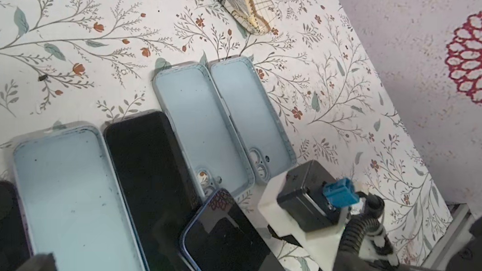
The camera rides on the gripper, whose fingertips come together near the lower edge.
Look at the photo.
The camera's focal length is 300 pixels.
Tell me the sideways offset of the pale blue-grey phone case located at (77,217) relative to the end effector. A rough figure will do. The TCP must translate sideways to align with the pale blue-grey phone case located at (77,217), by 10 cm to the left.
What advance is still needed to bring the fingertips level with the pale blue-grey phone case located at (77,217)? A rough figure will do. To be level with the pale blue-grey phone case located at (77,217), the gripper must still advance 12 cm.
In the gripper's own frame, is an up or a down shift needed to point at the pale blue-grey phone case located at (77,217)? In the end effector's frame, pointing straight at the pale blue-grey phone case located at (77,217) requires the gripper to move down.
